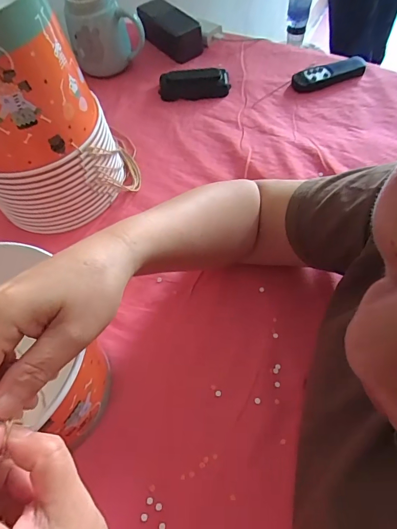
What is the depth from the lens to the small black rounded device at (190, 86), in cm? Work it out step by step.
Opposite edges: (159, 87), (229, 82)
Actual size across the view ≈ 10.9 cm
Size in pixels = sqrt((229 - 159)^2 + (87 - 82)^2) = 70 px
Focal length ≈ 380 px
Distance = focal length * actual size / size in pixels = 380 * 10.9 / 70 = 59.2 cm
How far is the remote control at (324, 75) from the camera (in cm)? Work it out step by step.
Opposite edges: (291, 86), (365, 61)
Actual size across the view ≈ 12.0 cm
Size in pixels = sqrt((365 - 291)^2 + (86 - 61)^2) = 78 px
Distance = focal length * actual size / size in pixels = 380 * 12.0 / 78 = 58.5 cm
